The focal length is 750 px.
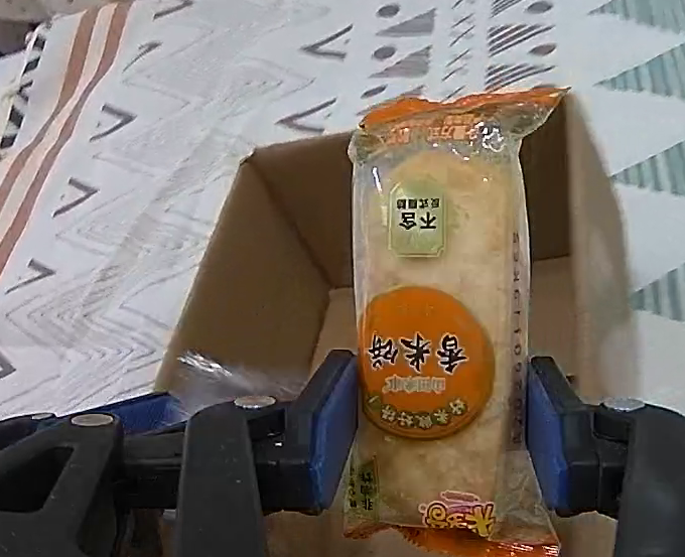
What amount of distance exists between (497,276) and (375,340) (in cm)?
2.5

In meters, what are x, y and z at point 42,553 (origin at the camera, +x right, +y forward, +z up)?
(-0.028, 0.063, -0.026)

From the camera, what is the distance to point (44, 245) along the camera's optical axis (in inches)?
21.60

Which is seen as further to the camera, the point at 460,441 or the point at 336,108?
the point at 336,108

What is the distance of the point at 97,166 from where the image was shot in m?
0.589

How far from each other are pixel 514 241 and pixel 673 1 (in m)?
0.427

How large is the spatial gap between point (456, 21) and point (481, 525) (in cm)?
47.5

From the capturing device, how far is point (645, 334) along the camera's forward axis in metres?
0.322

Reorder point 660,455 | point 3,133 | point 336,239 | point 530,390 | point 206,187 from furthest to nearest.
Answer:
point 3,133 → point 206,187 → point 336,239 → point 530,390 → point 660,455

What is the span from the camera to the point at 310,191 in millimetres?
356

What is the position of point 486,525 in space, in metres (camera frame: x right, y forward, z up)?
(0.024, 0.127, -0.044)

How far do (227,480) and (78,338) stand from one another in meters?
0.411

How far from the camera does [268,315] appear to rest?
1.135 feet

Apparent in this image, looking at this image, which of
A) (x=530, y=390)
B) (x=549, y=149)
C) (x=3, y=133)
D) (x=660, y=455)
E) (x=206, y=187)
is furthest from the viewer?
(x=3, y=133)

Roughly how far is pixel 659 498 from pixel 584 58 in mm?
437

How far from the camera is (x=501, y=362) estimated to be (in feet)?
0.428

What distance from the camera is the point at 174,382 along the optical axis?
11.11 inches

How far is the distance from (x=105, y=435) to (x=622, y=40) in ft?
1.500

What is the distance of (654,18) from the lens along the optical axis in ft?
1.508

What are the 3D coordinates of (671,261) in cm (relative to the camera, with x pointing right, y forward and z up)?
(15.9, 34.0, 0.6)

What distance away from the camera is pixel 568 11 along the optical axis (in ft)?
1.613

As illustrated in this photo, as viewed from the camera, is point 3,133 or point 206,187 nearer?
point 206,187
